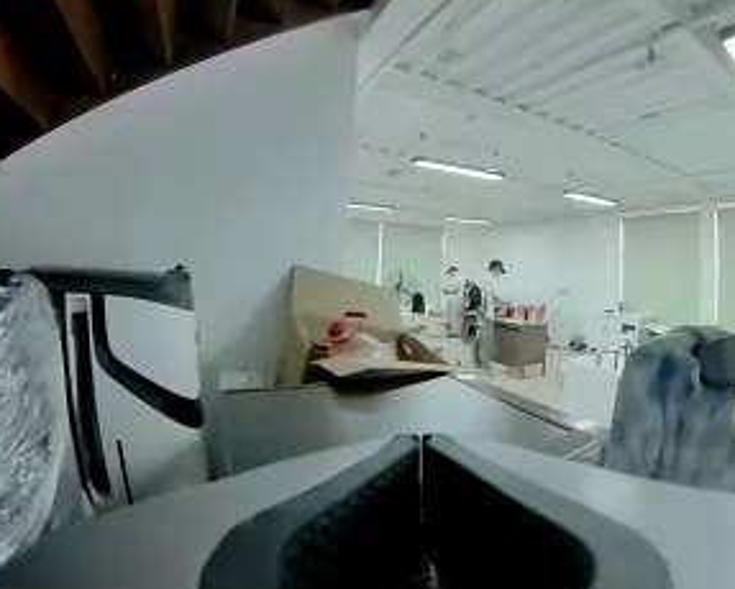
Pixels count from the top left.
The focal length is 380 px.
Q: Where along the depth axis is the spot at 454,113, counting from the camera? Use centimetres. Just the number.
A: 282.9
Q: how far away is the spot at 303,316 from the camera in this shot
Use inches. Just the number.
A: 62.8
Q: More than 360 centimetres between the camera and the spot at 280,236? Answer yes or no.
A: no
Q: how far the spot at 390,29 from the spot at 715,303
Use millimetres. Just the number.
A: 5028
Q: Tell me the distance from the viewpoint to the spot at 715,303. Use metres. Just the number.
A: 3.796
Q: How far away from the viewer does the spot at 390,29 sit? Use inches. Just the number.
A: 66.0
